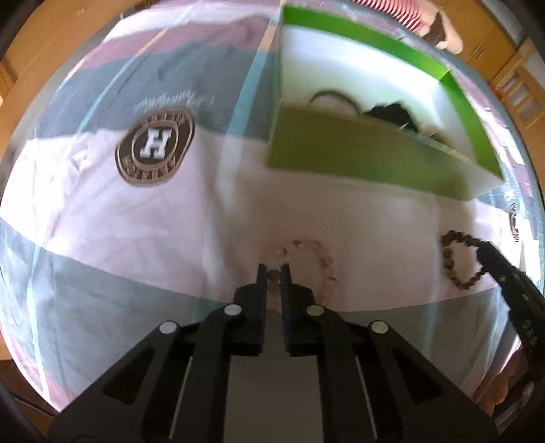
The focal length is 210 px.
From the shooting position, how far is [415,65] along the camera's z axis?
0.196 m

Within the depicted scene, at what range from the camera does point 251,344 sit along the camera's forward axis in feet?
0.218

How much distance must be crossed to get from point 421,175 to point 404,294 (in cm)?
10.5

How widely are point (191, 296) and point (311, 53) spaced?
312mm

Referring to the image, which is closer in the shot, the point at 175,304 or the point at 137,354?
the point at 137,354

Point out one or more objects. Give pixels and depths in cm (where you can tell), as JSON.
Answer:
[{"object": "bedspread", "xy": [170, 222], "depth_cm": 14.1}, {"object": "pink bracelet", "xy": [325, 260]}]

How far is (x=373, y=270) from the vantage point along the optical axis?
5.91 inches

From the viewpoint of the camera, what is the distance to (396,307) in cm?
14.3

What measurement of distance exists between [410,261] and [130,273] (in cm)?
23.2

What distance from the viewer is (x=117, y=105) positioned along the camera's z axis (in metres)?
0.164

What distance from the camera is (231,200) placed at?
0.151 m

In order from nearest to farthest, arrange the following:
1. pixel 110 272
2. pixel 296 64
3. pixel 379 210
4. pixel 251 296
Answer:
pixel 251 296 < pixel 110 272 < pixel 379 210 < pixel 296 64

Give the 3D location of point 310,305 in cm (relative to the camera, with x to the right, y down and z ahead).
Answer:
(1.7, 3.9, 8.7)

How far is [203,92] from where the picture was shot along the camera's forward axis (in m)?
0.178

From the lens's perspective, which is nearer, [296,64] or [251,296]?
[251,296]

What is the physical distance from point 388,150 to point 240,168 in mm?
111

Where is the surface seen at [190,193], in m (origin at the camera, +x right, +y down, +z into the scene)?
(-0.062, -0.018, 0.149)

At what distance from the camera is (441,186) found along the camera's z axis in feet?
0.534
